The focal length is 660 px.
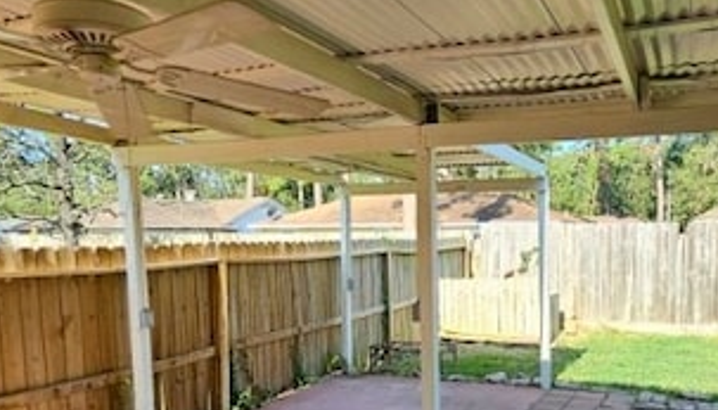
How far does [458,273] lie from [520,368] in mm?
4123

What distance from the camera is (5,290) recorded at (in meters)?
4.64

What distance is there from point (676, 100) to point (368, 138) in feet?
6.34

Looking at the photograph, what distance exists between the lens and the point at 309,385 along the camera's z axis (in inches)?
292

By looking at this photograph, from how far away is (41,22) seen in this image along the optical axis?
6.83 feet

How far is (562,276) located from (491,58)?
817 cm

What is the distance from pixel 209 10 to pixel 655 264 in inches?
377

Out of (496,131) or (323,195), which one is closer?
(496,131)

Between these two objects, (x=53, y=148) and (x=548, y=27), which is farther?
(x=53, y=148)

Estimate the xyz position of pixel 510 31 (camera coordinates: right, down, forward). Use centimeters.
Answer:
(67, -73, 288)

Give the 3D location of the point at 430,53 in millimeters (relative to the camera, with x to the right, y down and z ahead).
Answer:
(364, -709, 3242)

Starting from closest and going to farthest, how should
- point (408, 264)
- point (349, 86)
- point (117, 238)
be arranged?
point (349, 86), point (408, 264), point (117, 238)

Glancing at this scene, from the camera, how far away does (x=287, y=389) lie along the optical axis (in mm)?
7228

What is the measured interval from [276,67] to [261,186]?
32.2 meters

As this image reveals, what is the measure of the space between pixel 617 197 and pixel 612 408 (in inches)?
1009

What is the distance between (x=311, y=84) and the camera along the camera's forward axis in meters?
3.91

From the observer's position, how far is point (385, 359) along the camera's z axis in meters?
8.71

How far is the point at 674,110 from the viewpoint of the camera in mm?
3312

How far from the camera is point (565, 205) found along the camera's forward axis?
2863 centimetres

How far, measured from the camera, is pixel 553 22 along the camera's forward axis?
2743 mm

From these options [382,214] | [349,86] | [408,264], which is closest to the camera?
[349,86]

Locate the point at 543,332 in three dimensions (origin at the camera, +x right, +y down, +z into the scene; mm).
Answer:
(1970, 1357, 6609)
